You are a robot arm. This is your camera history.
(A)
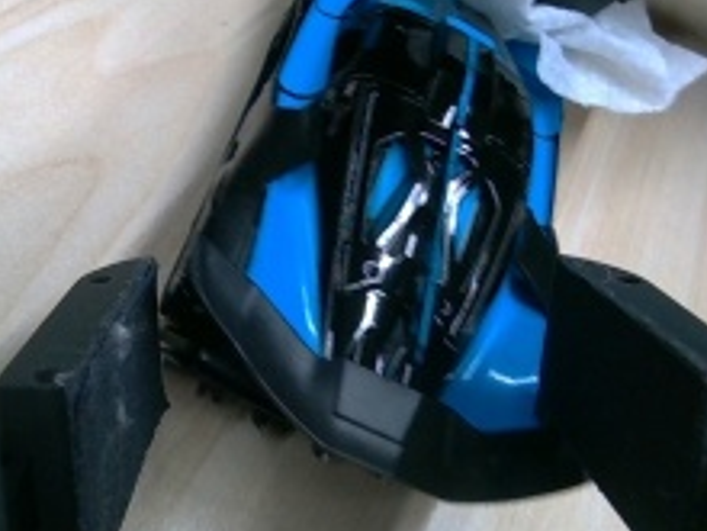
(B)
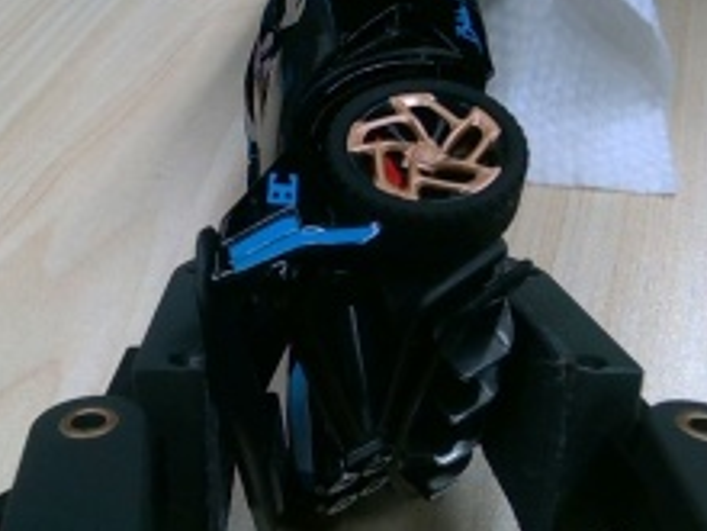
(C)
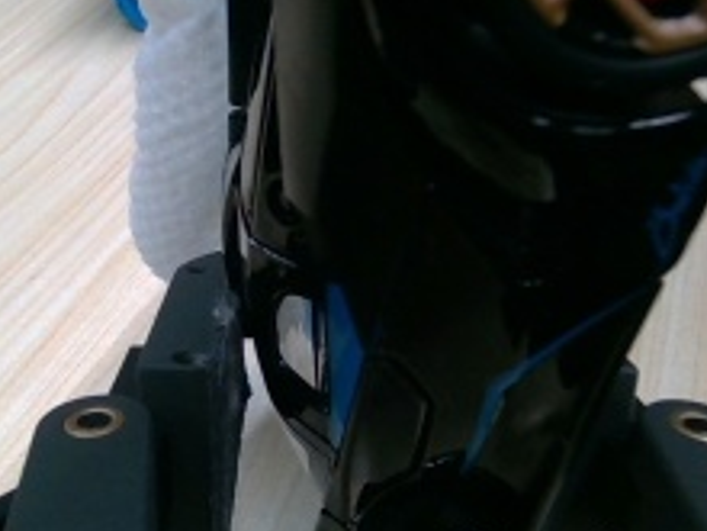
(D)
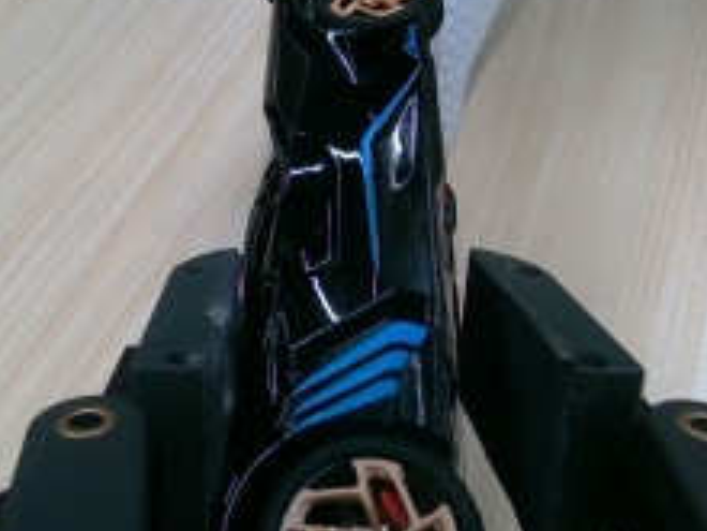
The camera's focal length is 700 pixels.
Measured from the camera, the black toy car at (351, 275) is 8.3 centimetres away.
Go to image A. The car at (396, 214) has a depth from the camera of 9.8 centimetres.
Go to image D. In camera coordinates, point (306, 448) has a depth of 7.6 centimetres.
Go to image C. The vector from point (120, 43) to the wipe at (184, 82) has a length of 23.8 centimetres.
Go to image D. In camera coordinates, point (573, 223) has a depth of 16.4 centimetres.
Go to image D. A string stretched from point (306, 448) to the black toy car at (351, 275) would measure 2.1 centimetres.
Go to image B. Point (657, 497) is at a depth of 6.6 centimetres.
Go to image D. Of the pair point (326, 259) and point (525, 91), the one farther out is point (525, 91).
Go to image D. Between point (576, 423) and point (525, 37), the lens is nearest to point (576, 423).
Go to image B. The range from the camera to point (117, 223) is 15.8 centimetres.
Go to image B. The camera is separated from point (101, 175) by 16.8 centimetres.
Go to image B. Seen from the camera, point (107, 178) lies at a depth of 16.7 centimetres.
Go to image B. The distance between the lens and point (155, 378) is 7.0 centimetres.
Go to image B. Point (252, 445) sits 8.0 centimetres from the camera.
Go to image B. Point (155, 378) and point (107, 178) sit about 11.0 centimetres from each other.
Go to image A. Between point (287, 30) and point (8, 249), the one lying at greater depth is point (287, 30).
